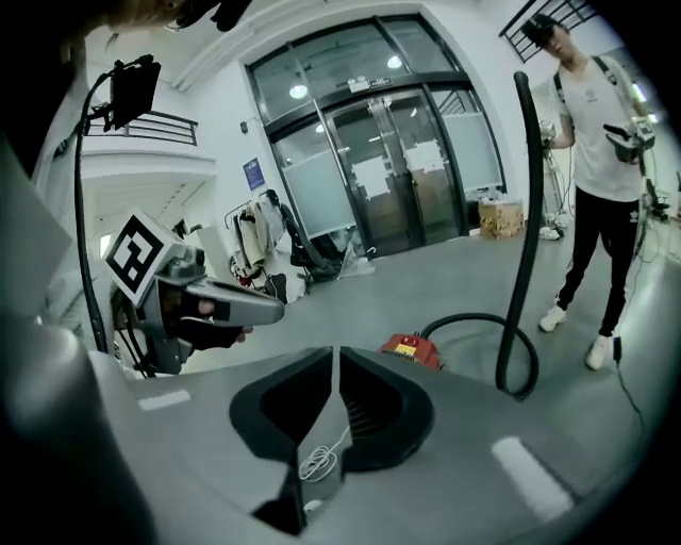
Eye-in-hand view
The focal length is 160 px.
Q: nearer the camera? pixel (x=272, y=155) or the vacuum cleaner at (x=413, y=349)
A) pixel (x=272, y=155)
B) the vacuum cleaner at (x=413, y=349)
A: B
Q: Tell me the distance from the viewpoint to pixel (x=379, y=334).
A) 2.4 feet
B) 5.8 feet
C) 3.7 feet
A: C
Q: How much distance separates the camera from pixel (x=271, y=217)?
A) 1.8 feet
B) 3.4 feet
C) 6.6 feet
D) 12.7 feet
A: C
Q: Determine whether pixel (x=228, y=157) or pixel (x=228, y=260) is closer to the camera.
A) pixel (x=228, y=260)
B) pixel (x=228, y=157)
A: B
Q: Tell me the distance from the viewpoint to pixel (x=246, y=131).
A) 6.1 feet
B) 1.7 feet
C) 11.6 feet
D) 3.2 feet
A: A
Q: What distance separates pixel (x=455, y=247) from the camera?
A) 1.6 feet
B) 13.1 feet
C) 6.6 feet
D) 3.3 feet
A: C
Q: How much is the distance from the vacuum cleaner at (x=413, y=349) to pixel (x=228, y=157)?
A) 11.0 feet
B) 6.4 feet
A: A
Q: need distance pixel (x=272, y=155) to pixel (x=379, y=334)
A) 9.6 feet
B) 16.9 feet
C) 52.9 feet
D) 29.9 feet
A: A
